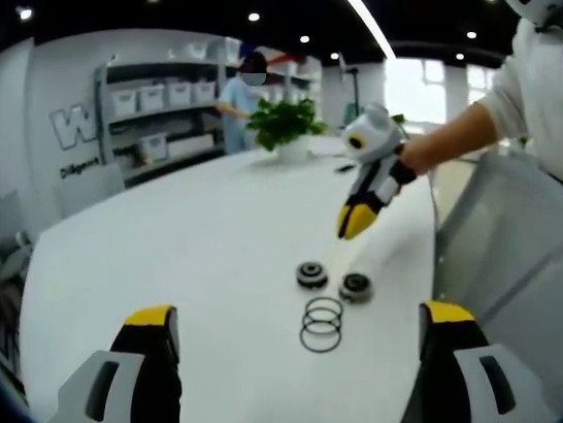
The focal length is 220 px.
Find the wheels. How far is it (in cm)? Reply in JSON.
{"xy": [311, 275], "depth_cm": 27.1}
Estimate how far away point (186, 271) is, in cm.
31.2
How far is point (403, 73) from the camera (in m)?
4.054
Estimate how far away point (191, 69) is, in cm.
204.1
